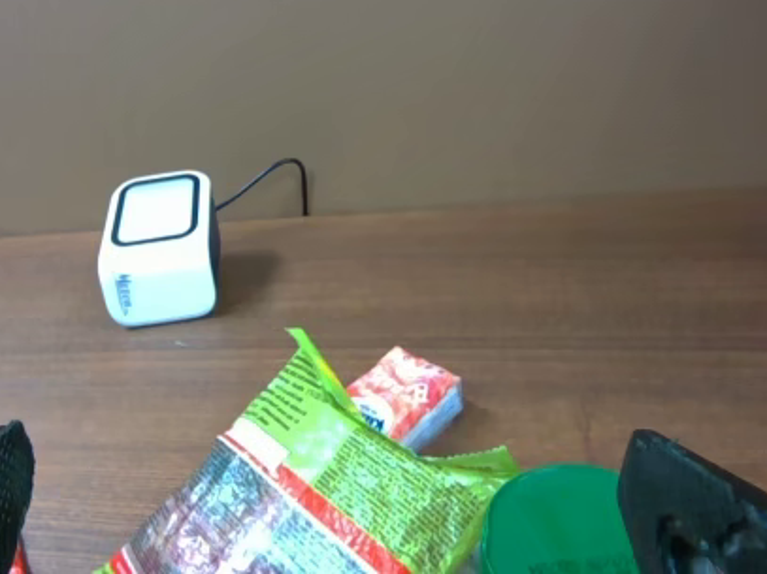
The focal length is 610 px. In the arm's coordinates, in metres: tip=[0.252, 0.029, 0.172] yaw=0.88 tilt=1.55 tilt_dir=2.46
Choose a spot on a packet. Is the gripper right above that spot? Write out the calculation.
Packet: pixel (308, 497)
Spot straight below the gripper: below the picture
Offset right in the picture ≈ -0.026 m
Offset up in the picture ≈ 0.112 m
Picture right, in the arm's axes = (cos(yaw), sin(yaw)) = (cos(0.88), sin(0.88)) = (0.637, 0.771)
Picture up, in the arm's axes = (-sin(yaw), cos(yaw)) = (-0.771, 0.637)
Move = offset right × picture right + offset up × picture up = -0.026 × (0.637, 0.771) + 0.112 × (-0.771, 0.637) = (-0.103, 0.051) m
Goal = tip + move = (0.252, 0.029) + (-0.103, 0.051) = (0.149, 0.080) m
Length of the move = √((-0.103)² + 0.051²) = 0.115 m
Lined up (within 0.02 m)? 0.115 ≥ 0.02, so no
